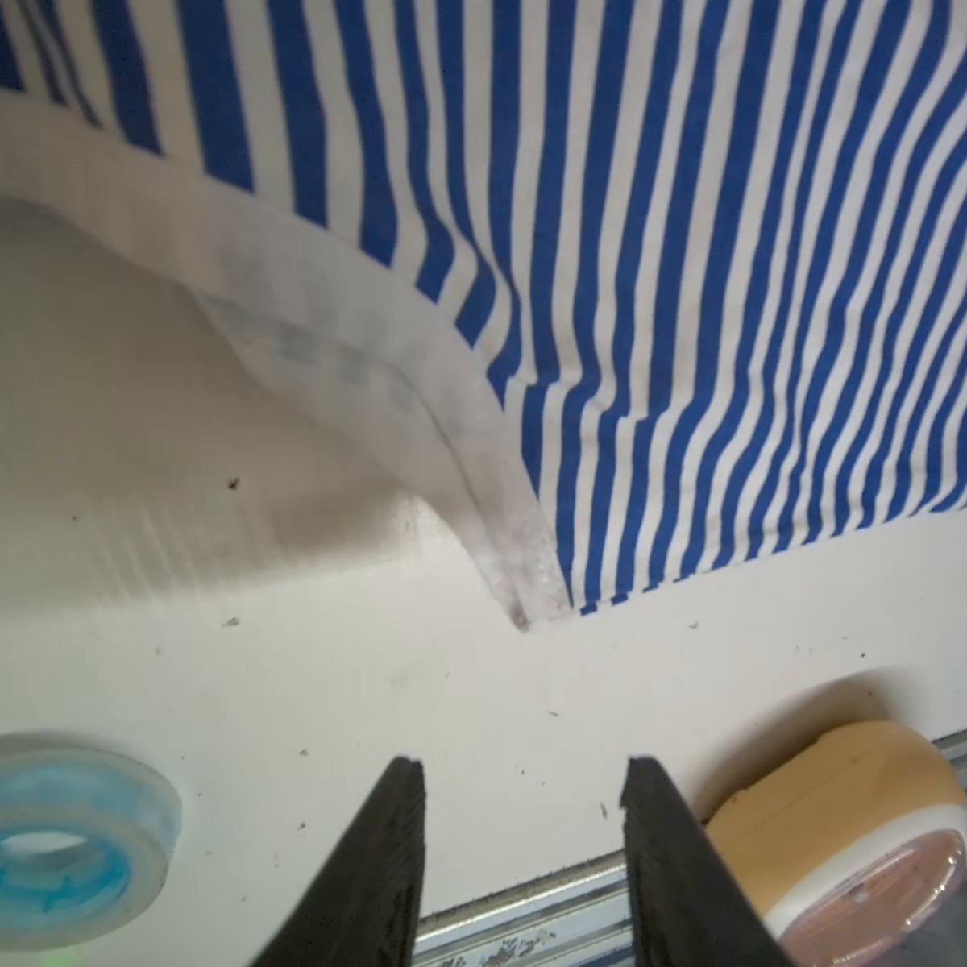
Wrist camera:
**For the next grasp on the blue core at pixel (35, 855), shift left or shift right?
(A) left (B) right**
A

**to reach the rounded peach plastic case at pixel (860, 812) do the jaws go right?
(A) No (B) Yes**
B

**Does the TCP fall short of the rounded peach plastic case at pixel (860, 812) after 3.5 cm along its heading?
(A) No (B) Yes**
B

**Tell me whether the blue core at pixel (35, 855) is above or below the gripper axis in the wrist view, and how far.
(A) 4.3 cm down (B) 4.3 cm up**
A

